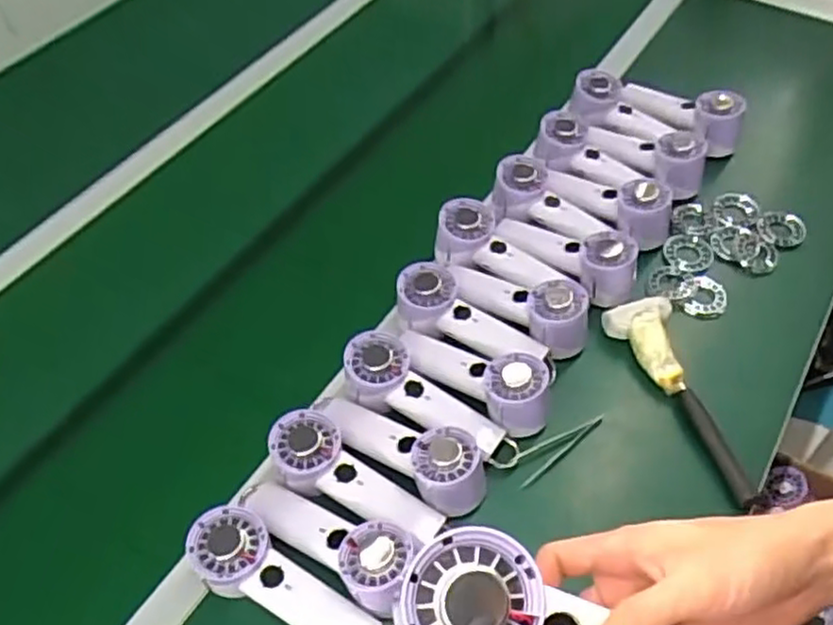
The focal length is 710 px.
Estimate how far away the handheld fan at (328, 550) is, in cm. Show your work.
Endpoints: (255, 485), (398, 600)
Physical span ≈ 16.3 cm
Span in the image = √((398 − 255)² + (600 − 485)²) = 184 px
Depth = focal length × physical span ÷ span in the image = 710 × 16.3 ÷ 184 = 62.9 cm
